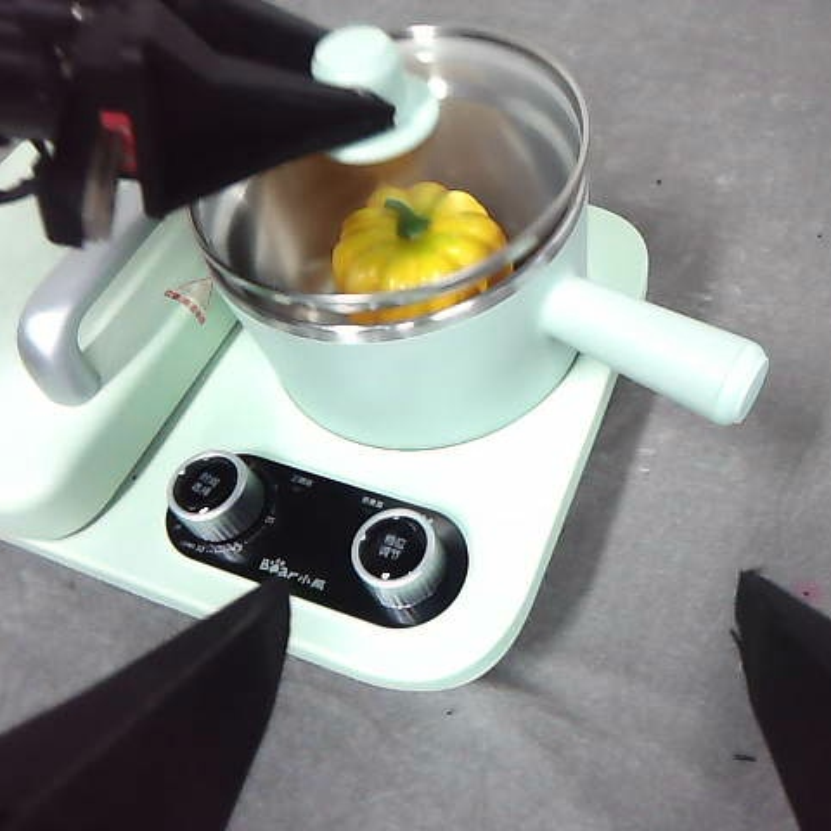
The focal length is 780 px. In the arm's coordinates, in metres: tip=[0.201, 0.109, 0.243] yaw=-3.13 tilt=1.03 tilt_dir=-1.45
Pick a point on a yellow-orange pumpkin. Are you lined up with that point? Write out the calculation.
Yellow-orange pumpkin: at (419, 243)
Spot straight below the gripper: below the picture
Offset right in the picture ≈ -0.060 m
Offset up in the picture ≈ 0.214 m
Picture right, in the arm's axes = (cos(yaw), sin(yaw)) = (cos(-3.13), sin(-3.13)) = (-1.000, -0.012)
Picture up, in the arm's axes = (-sin(yaw), cos(yaw)) = (0.012, -1.000)
Move = offset right × picture right + offset up × picture up = -0.060 × (-1.000, -0.012) + 0.214 × (0.012, -1.000) = (0.063, -0.213) m
Goal = tip + move = (0.201, 0.109) + (0.063, -0.213) = (0.264, -0.104) m
Distance to move = √(0.063² + (-0.213)²) = 0.222 m
Lined up (within 0.02 m)? 0.222 ≥ 0.02, so no
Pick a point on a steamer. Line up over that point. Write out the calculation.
Steamer: at (447, 371)
Spot straight below the gripper: below the picture
Offset right in the picture ≈ -0.043 m
Offset up in the picture ≈ 0.141 m
Picture right, in the arm's axes = (cos(yaw), sin(yaw)) = (cos(-3.13), sin(-3.13)) = (-1.000, -0.012)
Picture up, in the arm's axes = (-sin(yaw), cos(yaw)) = (0.012, -1.000)
Move = offset right × picture right + offset up × picture up = -0.043 × (-1.000, -0.012) + 0.141 × (0.012, -1.000) = (0.045, -0.140) m
Goal = tip + move = (0.201, 0.109) + (0.045, -0.140) = (0.246, -0.031) m
Distance to move = √(0.045² + (-0.140)²) = 0.147 m
Lined up already (within 0.02 m)? 0.147 ≥ 0.02, so no
